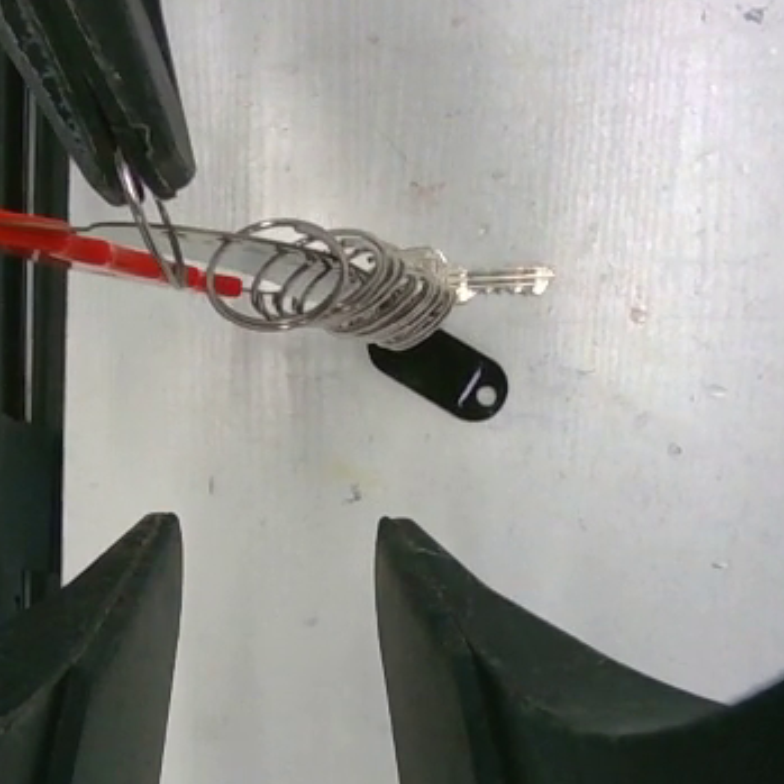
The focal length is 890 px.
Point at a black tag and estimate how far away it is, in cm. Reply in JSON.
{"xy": [443, 374], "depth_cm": 28.7}
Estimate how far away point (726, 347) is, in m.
0.269
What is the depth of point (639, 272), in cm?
27.3
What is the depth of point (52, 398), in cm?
32.8
